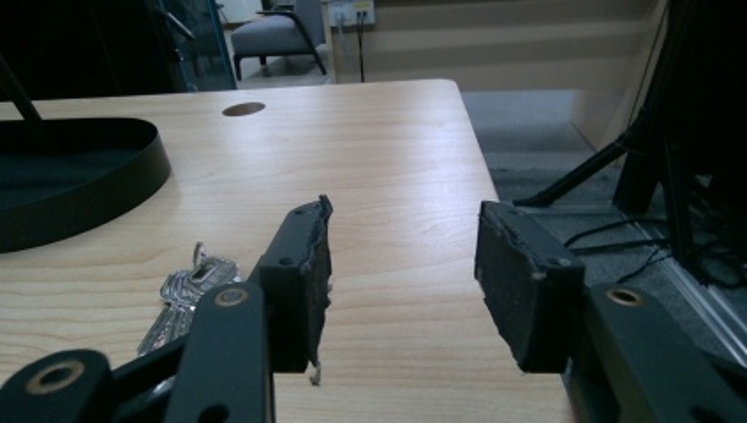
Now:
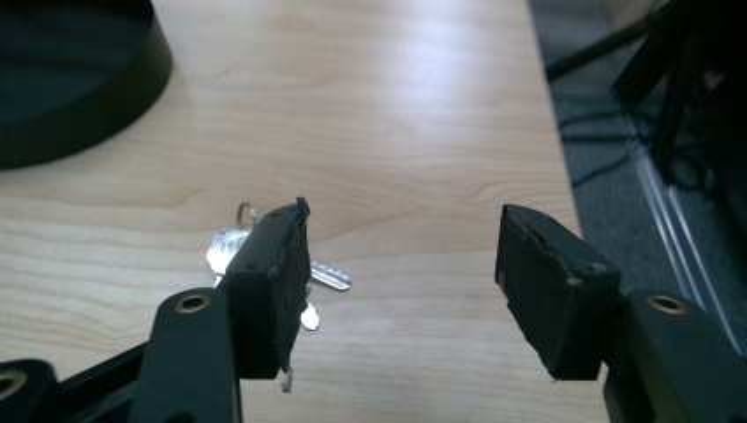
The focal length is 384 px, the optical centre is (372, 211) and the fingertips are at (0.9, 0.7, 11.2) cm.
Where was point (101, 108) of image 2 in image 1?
[100, 195]
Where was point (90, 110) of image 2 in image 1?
[91, 196]
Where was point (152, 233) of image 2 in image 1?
[118, 282]
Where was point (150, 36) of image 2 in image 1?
[152, 145]
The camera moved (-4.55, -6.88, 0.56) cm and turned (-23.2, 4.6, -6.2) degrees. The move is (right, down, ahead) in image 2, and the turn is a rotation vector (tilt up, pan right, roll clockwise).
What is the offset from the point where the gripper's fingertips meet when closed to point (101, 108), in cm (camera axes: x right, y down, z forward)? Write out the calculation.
Same point in image 1: (100, 195)
Lens distortion: small
Without the rotation = (100, 195) rotated by (23.2, -4.6, 6.2) degrees = (23, -20)
Parallax in y = -20 - 108 = -128 px
Pixels from centre = -20 - 211 = -231 px
Depth = (focal length * move down - pixels from centre * move ahead) / parallax = (384 * (-6.88) - (-231) * 0.56) / (-128) = (-2641.92 - (-129.36)) / (-128) = -2512.56 / (-128) = 19.6 cm
Right of the camera ≈ -14.0 cm
Down from the camera ≈ -5.3 cm
Offset = (right, down, depth) - fingertips = (-14.0, -5.3, 19.6) - (0.9, 0.7, 11.2) = (-14.9, -6.0, 8.4) cm
Between the fingers? no
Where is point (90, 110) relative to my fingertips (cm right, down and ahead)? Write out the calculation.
Same point in image 1: (91, 196)
Lens distortion: small
Without the rotation = (91, 196) rotated by (23.2, -4.6, 6.2) degrees = (12, -20)
Parallax in y = -20 - 110 = -130 px
Pixels from centre = -20 - 211 = -231 px
Depth = (focal length * move down - pixels from centre * move ahead) / parallax = (384 * (-6.88) - (-231) * 0.56) / (-130) = (-2641.92 - (-129.36)) / (-130) = -2512.56 / (-130) = 19.3 cm
Right of the camera = (x - centre x) * depth / focal length = (90 - 372) * 19.3 / 384 = -14.2 cm
Down from the camera = (y - centre y) * depth / focal length = (110 - 211) * 19.3 / 384 = -5.1 cm
Offset = (right, down, depth) - fingertips = (-14.2, -5.1, 19.3) - (0.9, 0.7, 11.2) = (-15.1, -5.8, 8.1) cm
Between the fingers? no
